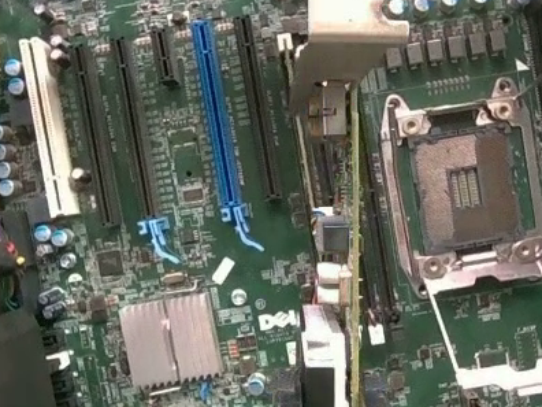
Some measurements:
If the heatsink is tapped gently on its left side as the camera sees it, so it shifts a bit, are the empty CPU socket and the heatsink closer together or further apart afterwards? Answer: closer together
Suppose I rotate this shot 90° counterclockwise to make it portrait. Will the empty CPU socket sit lower or higher in the frame than the heatsink? Answer: higher
